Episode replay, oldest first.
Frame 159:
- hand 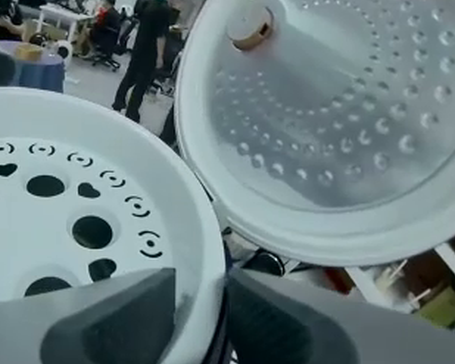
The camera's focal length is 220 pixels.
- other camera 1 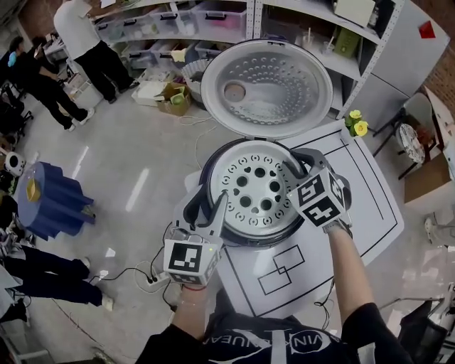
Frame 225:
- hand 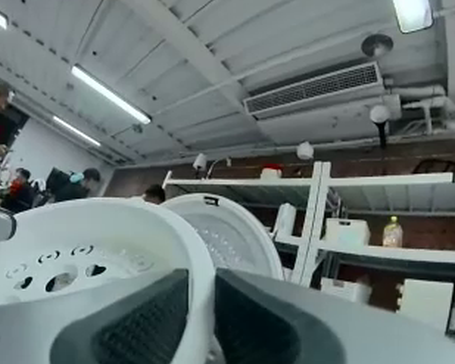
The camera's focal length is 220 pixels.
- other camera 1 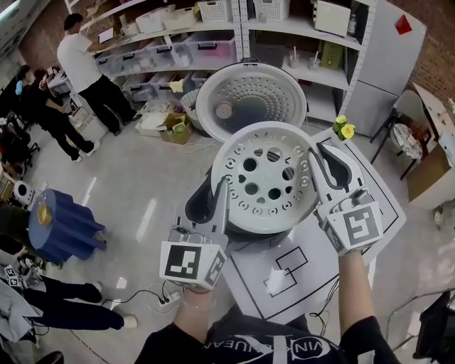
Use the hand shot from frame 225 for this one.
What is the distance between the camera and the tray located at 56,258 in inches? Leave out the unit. 5.8
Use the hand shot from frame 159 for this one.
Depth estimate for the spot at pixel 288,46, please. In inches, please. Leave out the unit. 5.7
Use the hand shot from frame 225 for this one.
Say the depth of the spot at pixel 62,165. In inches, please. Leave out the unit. 196.1
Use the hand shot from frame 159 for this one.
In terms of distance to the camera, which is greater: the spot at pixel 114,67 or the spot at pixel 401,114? spot at pixel 114,67
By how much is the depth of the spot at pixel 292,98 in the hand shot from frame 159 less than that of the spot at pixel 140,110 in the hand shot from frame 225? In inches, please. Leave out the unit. 96.8
